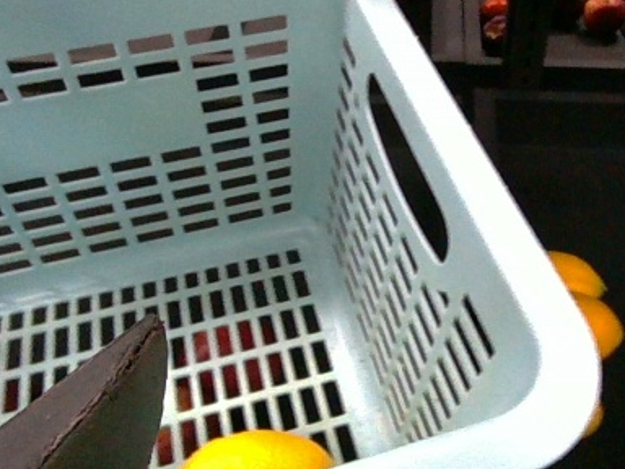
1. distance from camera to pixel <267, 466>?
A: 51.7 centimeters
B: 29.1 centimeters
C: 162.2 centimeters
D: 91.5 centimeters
B
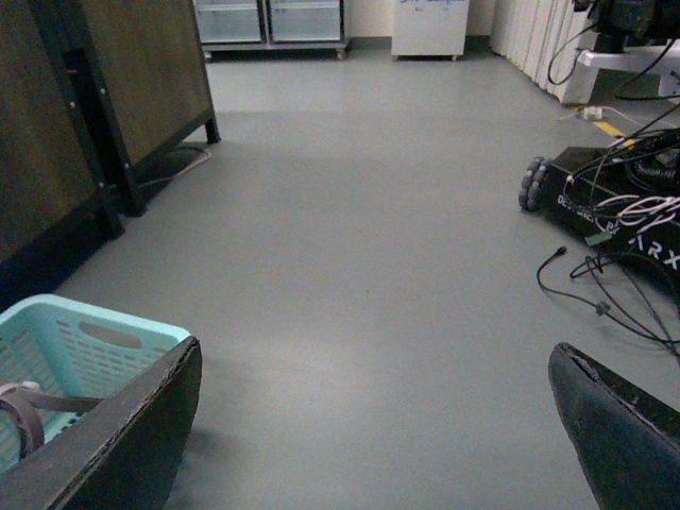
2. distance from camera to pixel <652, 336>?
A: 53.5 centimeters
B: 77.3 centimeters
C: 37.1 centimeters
B
